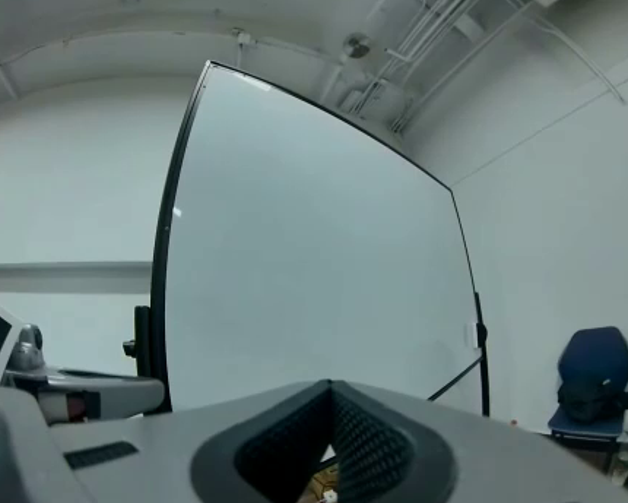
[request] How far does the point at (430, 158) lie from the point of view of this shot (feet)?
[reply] ~6.6ft
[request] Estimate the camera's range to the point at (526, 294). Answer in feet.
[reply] ~3.7ft
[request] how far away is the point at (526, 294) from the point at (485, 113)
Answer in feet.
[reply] ~5.0ft
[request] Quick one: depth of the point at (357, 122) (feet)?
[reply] ~7.0ft
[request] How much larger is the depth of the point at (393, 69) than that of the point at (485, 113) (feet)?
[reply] ~0.8ft
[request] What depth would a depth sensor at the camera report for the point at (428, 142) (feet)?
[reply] ~6.6ft
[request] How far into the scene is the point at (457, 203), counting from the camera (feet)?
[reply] ~5.7ft
